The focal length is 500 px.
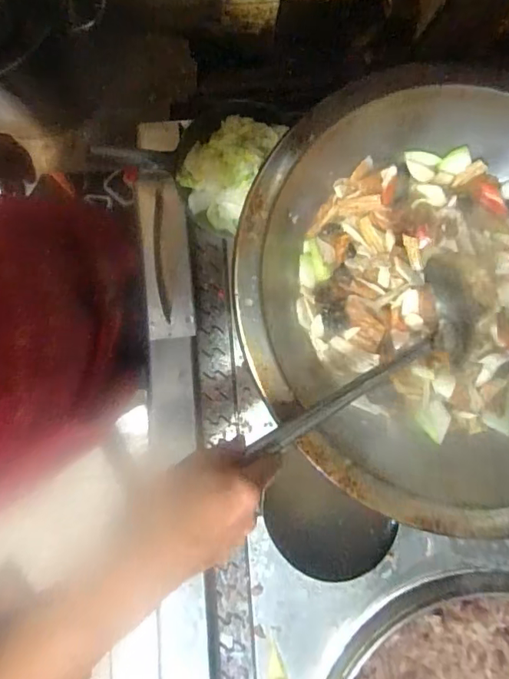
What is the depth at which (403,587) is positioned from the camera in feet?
2.747

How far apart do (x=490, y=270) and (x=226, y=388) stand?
41.3cm

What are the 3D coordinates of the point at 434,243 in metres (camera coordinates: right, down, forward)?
(0.237, -0.139, 0.654)

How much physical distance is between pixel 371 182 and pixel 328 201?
65mm

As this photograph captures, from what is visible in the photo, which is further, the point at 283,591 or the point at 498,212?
the point at 283,591

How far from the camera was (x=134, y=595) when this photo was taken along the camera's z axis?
1.281 ft

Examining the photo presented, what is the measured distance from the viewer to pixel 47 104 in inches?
36.33

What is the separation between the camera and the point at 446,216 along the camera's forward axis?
658 mm

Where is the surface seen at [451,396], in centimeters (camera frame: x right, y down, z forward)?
(24.7, 5.3, 68.0)

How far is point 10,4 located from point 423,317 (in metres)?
0.812

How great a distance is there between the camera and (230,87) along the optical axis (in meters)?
1.325

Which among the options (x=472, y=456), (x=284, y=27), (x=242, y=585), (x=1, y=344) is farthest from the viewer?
(x=284, y=27)

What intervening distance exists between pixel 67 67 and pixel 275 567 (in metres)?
0.966

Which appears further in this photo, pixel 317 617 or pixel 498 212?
pixel 317 617

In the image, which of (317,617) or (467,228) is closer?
(467,228)

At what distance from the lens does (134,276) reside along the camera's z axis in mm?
722

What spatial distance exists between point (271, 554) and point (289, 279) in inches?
15.72

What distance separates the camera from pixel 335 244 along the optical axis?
65.5 cm

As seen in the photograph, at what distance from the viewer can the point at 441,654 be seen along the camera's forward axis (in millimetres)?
1063

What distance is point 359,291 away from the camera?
65.8 centimetres

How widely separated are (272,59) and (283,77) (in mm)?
62

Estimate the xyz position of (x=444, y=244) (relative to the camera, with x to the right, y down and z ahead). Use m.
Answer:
(0.253, -0.139, 0.659)

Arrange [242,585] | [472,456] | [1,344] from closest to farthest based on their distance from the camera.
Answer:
1. [1,344]
2. [472,456]
3. [242,585]
